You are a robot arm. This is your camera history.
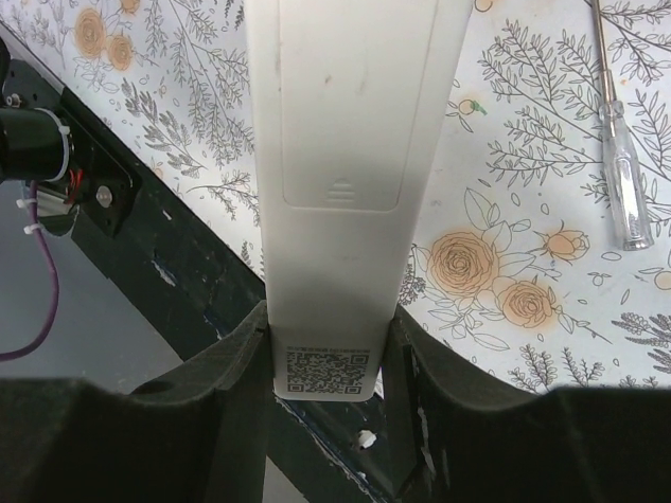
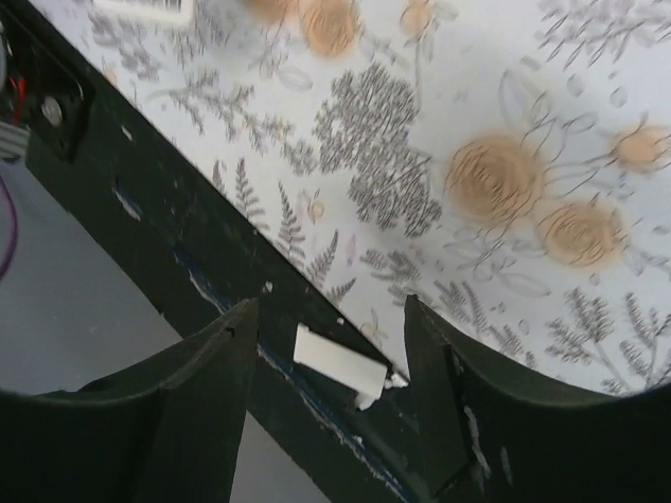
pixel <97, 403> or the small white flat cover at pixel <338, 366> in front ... pixel <97, 403>
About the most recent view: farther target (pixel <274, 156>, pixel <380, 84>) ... pixel <274, 156>
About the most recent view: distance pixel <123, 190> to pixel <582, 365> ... 30.8 centimetres
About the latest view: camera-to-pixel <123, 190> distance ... 30.5 centimetres
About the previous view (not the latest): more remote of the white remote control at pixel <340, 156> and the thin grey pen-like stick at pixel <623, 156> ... the thin grey pen-like stick
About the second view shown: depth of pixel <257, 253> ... 26.2 centimetres
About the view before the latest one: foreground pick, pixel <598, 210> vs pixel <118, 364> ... pixel <598, 210>
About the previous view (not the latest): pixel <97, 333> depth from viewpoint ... 42.8 centimetres
